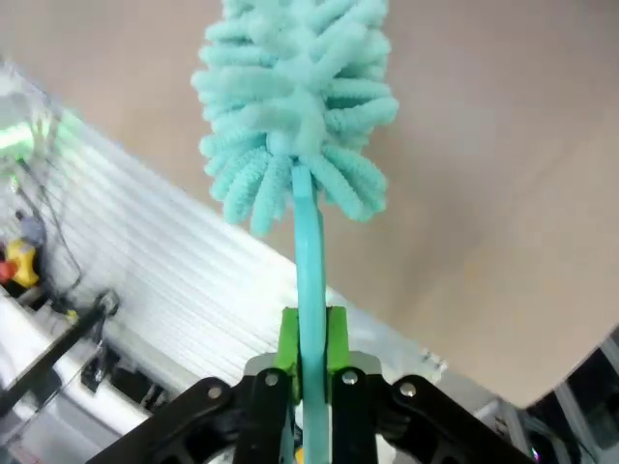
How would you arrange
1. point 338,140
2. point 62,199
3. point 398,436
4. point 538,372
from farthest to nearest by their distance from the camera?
point 62,199, point 538,372, point 338,140, point 398,436

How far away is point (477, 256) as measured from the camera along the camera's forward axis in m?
0.316

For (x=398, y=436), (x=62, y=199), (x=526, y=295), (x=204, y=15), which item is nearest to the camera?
(x=398, y=436)

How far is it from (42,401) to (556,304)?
92.9 centimetres

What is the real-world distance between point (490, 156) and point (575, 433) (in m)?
1.499

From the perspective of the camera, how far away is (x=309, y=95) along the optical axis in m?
0.101

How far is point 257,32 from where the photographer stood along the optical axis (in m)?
0.096

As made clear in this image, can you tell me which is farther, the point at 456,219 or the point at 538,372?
the point at 538,372

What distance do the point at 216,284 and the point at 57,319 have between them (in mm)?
446

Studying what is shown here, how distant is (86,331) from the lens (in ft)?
1.426

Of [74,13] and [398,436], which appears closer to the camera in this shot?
[398,436]

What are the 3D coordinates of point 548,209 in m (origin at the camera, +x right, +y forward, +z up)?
(0.232, 0.284, 0.028)

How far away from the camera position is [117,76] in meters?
0.304

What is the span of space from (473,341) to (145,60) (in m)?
0.462

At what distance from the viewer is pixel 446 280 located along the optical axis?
0.331m

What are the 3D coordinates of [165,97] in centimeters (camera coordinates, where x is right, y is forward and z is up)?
(-14.2, 30.6, 13.9)

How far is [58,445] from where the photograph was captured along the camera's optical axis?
61.3 cm

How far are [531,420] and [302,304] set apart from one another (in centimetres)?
177.1

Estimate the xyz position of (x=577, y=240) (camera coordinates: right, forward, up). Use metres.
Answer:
(0.279, 0.289, -0.002)

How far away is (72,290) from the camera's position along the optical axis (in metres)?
0.621

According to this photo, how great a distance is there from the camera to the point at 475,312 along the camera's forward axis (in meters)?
0.340

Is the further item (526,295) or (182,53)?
(526,295)

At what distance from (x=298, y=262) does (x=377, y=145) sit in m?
0.210
